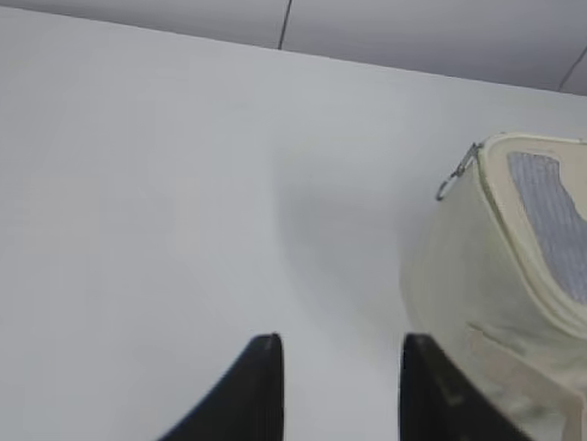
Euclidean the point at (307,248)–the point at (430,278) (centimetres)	10.7
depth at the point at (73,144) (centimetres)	49.3
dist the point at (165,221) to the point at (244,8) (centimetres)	27.7
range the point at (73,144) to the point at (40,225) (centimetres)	8.6
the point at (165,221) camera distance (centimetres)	46.3
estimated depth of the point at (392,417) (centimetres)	39.9
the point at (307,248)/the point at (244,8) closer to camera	point at (307,248)
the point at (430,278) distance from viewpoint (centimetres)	41.6
